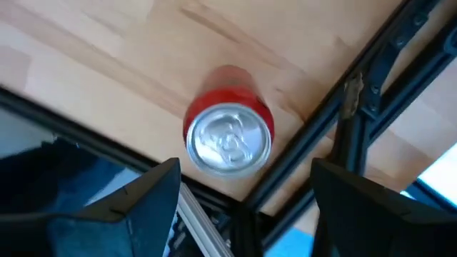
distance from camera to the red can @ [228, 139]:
6in
